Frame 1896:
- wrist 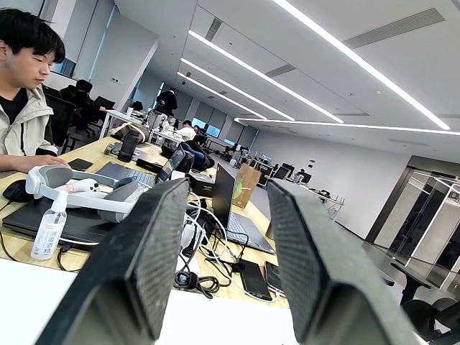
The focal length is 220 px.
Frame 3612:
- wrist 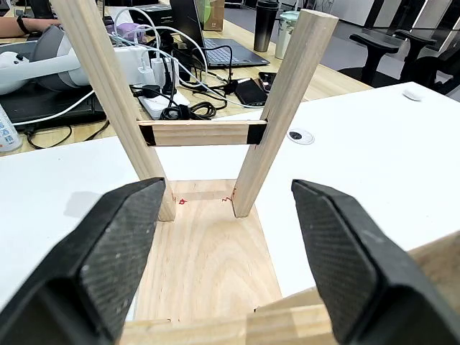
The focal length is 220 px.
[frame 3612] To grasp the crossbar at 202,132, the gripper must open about 2.4 cm.
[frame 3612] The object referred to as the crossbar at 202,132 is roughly 11.7 cm long.
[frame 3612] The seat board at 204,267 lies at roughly 24.9 cm from the camera.
